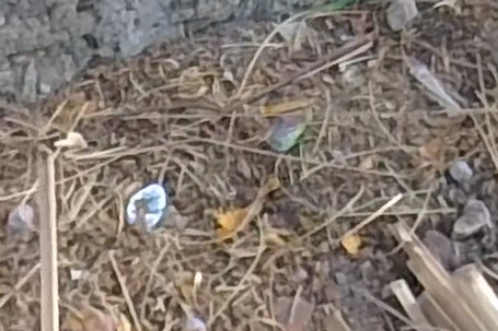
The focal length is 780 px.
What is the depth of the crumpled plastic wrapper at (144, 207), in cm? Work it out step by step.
Edges: (149, 184), (149, 231)
Actual size: about 5.9 cm
Size in pixels = 231 - 184 = 47 px
Distance = focal length * actual size / size in pixels = 780 * 5.9 / 47 = 97.9 cm
